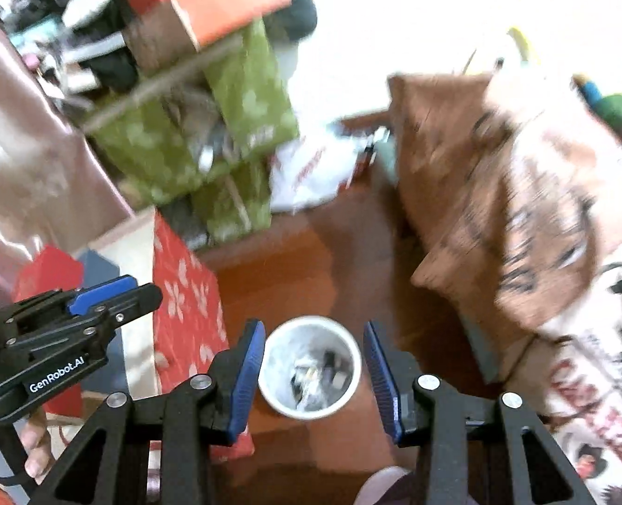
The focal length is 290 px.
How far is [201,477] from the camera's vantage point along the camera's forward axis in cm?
4.4

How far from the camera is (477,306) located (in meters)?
0.330

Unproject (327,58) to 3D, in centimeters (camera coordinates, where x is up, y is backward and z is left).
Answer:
(68.5, -84.7, -6.0)

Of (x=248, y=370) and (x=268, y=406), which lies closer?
(x=248, y=370)

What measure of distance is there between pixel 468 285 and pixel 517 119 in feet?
0.728

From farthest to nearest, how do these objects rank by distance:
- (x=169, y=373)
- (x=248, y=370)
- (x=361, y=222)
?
(x=361, y=222) > (x=169, y=373) > (x=248, y=370)

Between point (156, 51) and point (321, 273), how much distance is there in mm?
651

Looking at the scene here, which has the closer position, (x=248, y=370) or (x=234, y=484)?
(x=248, y=370)

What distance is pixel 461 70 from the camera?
0.923 m

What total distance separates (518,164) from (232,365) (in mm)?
323

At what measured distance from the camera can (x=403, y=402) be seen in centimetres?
7.0

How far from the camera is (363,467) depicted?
1.613ft

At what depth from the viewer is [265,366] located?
49.9cm

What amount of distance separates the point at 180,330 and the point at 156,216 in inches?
9.97

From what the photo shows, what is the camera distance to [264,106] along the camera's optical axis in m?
0.505

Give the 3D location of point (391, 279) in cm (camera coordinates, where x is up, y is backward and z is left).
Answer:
(-7.0, -73.3, -21.2)

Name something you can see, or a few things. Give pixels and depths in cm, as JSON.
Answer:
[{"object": "white plastic bag", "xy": [310, 172], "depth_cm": 83.7}, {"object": "red snowflake bag", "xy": [184, 302], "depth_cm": 54.9}]

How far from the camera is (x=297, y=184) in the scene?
33.77 inches
